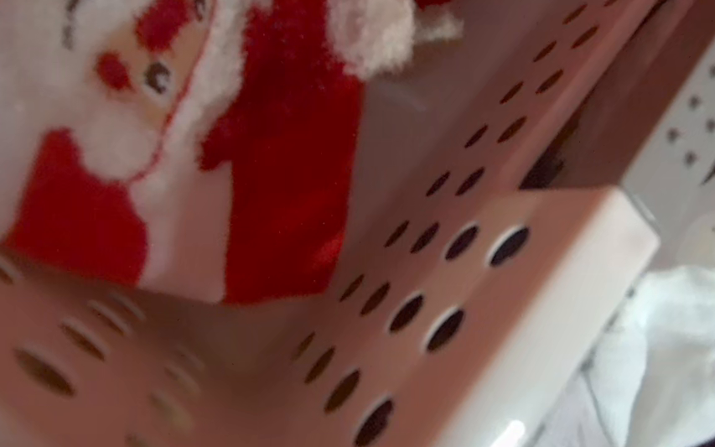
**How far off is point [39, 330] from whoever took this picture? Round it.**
3in.

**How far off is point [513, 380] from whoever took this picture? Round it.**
3in.

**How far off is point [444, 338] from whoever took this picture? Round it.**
3in.

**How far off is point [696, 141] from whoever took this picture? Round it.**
3in.

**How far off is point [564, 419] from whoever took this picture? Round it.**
5in.

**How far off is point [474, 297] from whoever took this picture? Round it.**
3in.

